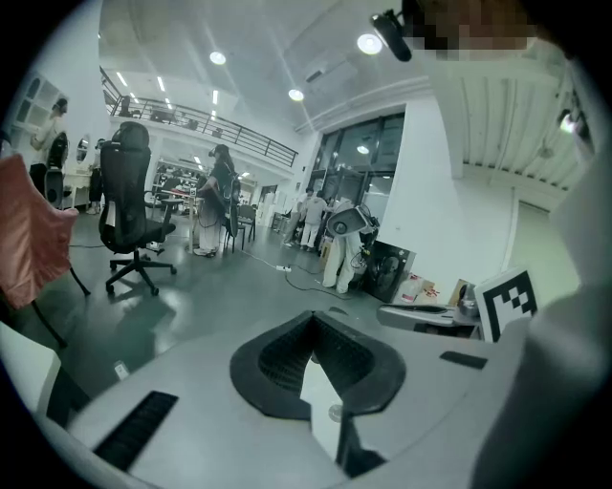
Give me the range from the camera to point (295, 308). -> about 1.29 meters
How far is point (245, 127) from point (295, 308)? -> about 6.27 meters
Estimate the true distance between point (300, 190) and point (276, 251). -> about 3.22 meters
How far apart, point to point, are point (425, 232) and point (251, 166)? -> about 6.04 meters
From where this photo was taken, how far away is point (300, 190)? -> about 5.29 meters
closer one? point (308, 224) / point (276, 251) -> point (276, 251)
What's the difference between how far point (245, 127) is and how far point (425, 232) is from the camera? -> about 2.17 meters
